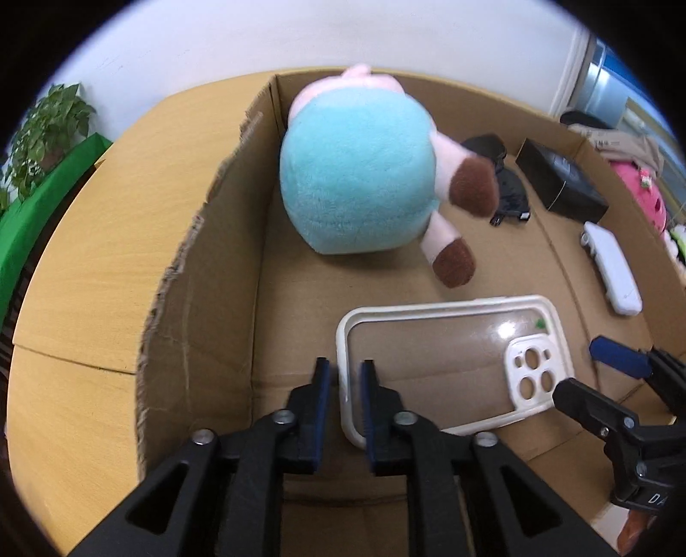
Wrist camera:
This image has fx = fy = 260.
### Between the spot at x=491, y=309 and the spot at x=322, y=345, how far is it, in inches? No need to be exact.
Approximately 5 in.

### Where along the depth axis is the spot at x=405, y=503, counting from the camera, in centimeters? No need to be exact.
Approximately 11 cm.

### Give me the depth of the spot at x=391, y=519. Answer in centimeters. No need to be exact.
Approximately 10 cm.

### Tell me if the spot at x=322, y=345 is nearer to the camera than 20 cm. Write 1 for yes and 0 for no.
1

